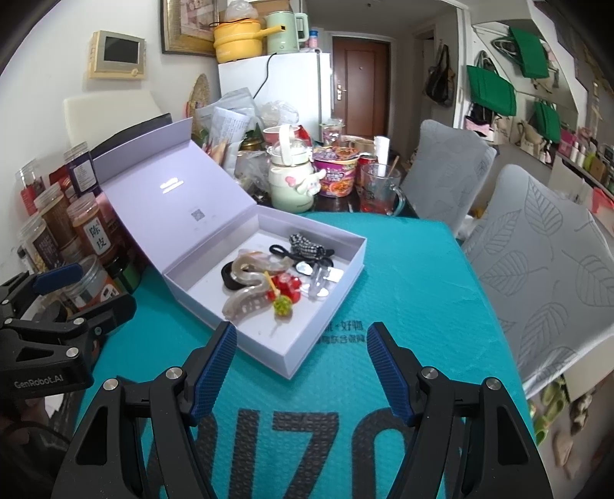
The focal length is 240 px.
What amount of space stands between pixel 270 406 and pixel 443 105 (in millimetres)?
2388

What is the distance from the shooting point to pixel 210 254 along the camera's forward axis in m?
0.373

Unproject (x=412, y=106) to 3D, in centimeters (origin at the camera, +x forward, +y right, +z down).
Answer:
(236.9, 145.7, -203.7)

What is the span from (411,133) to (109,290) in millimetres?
3449

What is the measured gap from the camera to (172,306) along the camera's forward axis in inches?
13.04

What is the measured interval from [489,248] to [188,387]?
0.586m

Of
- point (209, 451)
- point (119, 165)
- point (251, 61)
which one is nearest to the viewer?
point (209, 451)

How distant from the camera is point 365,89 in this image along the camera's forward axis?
2.961m

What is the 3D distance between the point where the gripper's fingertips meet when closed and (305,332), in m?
0.118

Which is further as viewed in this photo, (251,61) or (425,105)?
(425,105)

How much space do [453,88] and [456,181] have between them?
1.518 metres

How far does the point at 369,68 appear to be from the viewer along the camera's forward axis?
2694 mm

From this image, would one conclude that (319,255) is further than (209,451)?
Yes

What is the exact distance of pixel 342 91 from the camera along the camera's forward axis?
9.945 feet

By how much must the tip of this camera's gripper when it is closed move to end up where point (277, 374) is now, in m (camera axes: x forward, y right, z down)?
(0.124, -0.030, 0.095)

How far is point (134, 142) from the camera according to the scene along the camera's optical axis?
0.301 m

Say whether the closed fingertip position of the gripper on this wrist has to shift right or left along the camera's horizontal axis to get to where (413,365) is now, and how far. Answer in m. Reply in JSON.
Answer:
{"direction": "right", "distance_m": 0.043}

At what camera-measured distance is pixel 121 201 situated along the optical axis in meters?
0.302

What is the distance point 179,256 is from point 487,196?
7.134ft

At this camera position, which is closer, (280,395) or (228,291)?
(280,395)

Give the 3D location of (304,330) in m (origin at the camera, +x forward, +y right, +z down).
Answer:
(0.236, 0.002, 0.071)

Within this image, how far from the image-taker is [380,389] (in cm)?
23.1

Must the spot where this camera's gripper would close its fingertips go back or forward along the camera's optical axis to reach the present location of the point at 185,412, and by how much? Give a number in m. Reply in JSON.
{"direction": "back", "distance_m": 0.070}

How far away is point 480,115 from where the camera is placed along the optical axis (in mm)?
1148

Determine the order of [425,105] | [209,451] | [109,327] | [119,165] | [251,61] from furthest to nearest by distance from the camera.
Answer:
[425,105]
[251,61]
[119,165]
[209,451]
[109,327]

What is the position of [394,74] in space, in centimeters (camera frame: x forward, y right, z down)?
(254.1, 140.1, -284.3)

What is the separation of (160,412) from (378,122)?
4.266m
